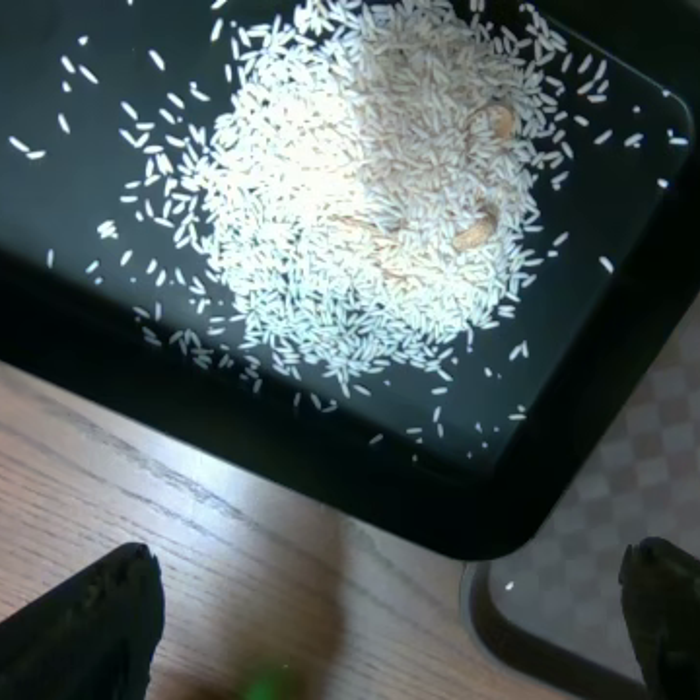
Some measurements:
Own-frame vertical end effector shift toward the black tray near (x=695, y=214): Up
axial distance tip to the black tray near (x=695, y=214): 14.5 centimeters
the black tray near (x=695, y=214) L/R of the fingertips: Right
